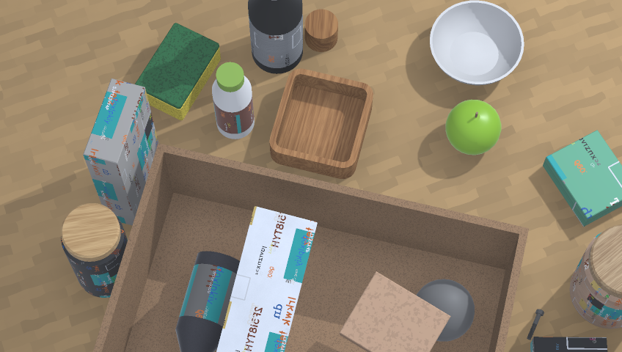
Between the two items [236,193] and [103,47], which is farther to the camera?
[103,47]

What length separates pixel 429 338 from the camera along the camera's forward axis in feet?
4.819

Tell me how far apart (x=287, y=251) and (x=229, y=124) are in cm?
21.2

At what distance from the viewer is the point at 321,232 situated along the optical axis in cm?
162.7

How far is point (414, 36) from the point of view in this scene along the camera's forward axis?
1.724 m

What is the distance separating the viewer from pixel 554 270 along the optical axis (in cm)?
161.3

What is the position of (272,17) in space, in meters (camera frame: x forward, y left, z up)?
(1.591, 0.042, 0.174)

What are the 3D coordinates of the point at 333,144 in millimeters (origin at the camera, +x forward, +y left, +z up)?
(1668, -26, 37)

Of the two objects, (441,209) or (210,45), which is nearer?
(441,209)

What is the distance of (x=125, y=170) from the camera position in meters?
1.501

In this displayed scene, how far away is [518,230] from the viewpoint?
1.504m

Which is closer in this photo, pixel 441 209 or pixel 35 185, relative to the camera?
pixel 441 209

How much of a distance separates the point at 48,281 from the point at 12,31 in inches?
12.53

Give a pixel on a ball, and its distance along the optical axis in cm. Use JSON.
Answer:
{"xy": [450, 304], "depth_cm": 152.7}

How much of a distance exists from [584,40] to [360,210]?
37.6cm

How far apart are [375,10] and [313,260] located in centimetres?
32.5

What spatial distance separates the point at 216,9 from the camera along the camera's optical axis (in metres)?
1.737

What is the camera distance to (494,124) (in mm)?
1625
